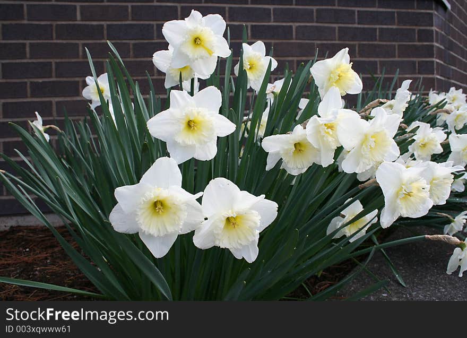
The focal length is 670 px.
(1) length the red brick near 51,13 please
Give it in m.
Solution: ~0.195 metres
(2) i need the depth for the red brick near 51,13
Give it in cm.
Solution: ~271.9 centimetres
